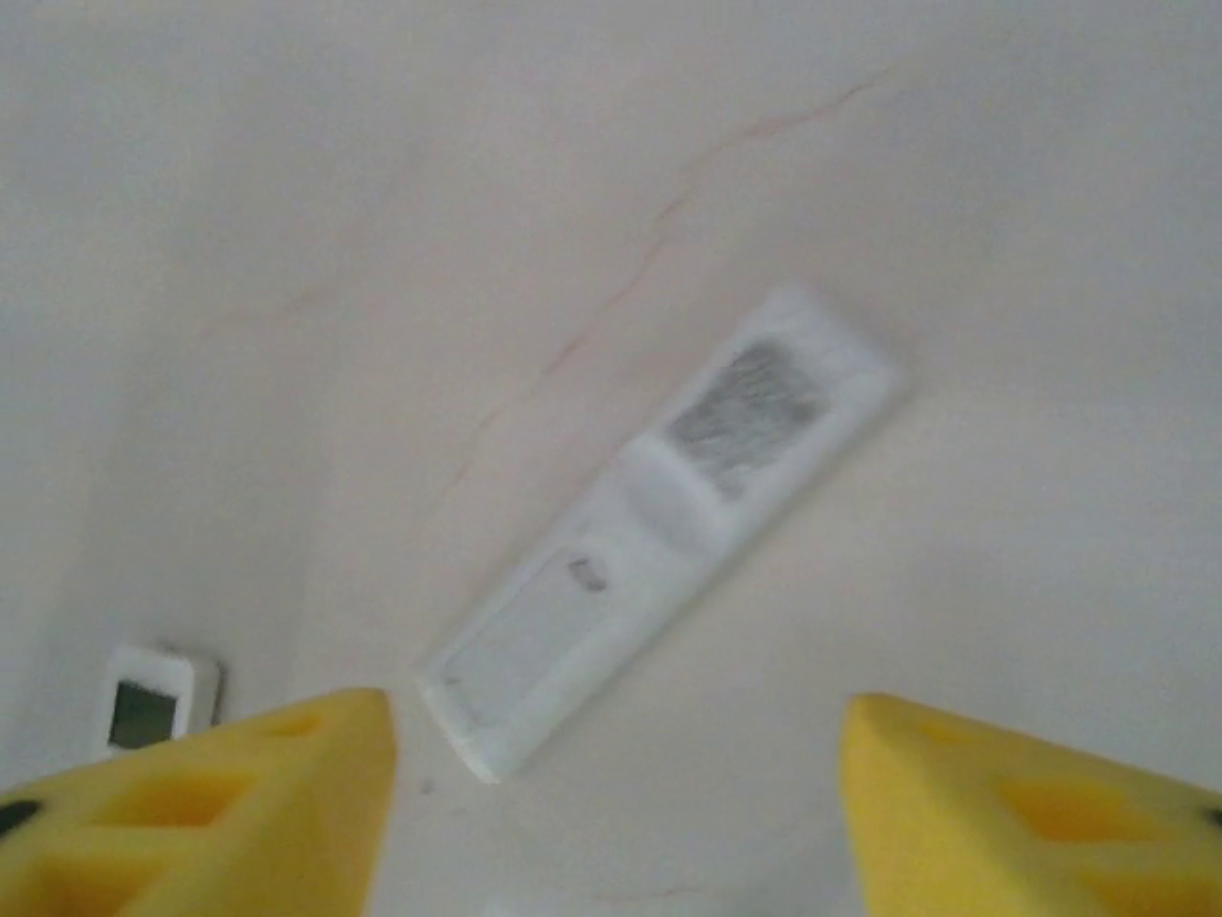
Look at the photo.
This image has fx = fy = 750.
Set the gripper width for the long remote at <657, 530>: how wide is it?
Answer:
around 0.051 m
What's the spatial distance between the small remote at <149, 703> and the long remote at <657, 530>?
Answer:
around 0.225 m
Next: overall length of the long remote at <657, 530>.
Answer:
around 0.183 m
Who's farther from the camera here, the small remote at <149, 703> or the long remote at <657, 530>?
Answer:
the small remote
